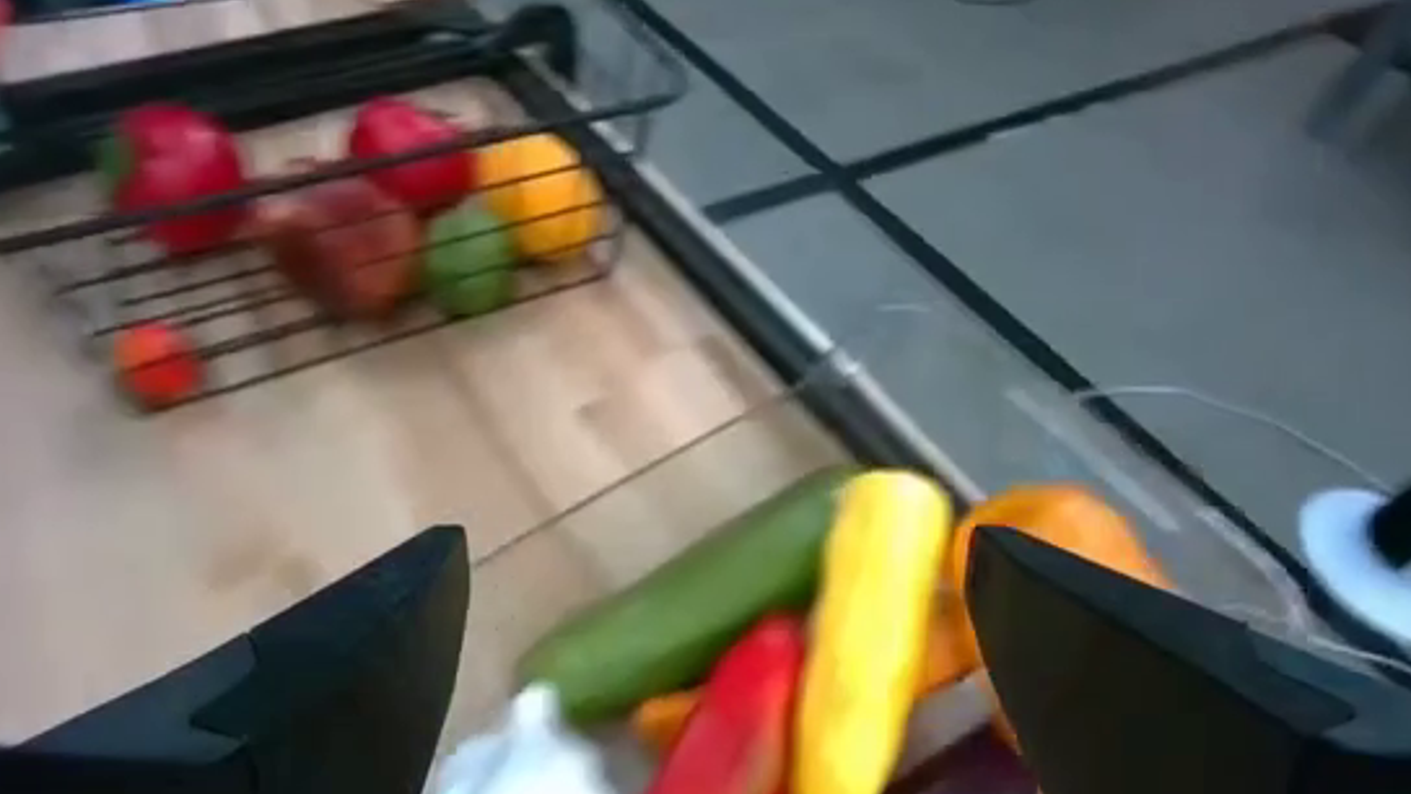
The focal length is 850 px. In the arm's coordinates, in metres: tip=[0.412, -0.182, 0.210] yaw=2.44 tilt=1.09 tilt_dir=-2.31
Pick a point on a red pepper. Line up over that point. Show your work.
Red pepper: at (727, 743)
Going straight down, the gripper lands: below the image
Gap right in the image ~ 0.022 m
Gap up in the image ~ 0.039 m
Image right, in the arm's axes = (cos(yaw), sin(yaw)) = (cos(2.44), sin(2.44)) = (-0.764, 0.645)
Image up, in the arm's axes = (-sin(yaw), cos(yaw)) = (-0.645, -0.764)
Move = gap right * image right + gap up * image up = 0.022 * (-0.764, 0.645) + 0.039 * (-0.645, -0.764) = (-0.042, -0.016) m
Goal = tip + move = (0.412, -0.182) + (-0.042, -0.016) = (0.370, -0.198) m
Distance to move = sqrt((-0.042)**2 + (-0.016)**2) = 0.045 m
Lined up already (within 0.02 m)? 0.045 >= 0.02, so no
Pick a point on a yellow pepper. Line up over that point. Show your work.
Yellow pepper: at (867, 647)
Going straight down, the gripper lands: below the image
Gap right in the image ~ 0.065 m
Gap up in the image ~ 0.064 m
Image right, in the arm's axes = (cos(yaw), sin(yaw)) = (cos(2.44), sin(2.44)) = (-0.764, 0.645)
Image up, in the arm's axes = (-sin(yaw), cos(yaw)) = (-0.645, -0.764)
Move = gap right * image right + gap up * image up = 0.065 * (-0.764, 0.645) + 0.064 * (-0.645, -0.764) = (-0.091, -0.007) m
Goal = tip + move = (0.412, -0.182) + (-0.091, -0.007) = (0.321, -0.189) m
Distance to move = sqrt((-0.091)**2 + (-0.007)**2) = 0.091 m
Lined up already (within 0.02 m)? 0.091 >= 0.02, so no
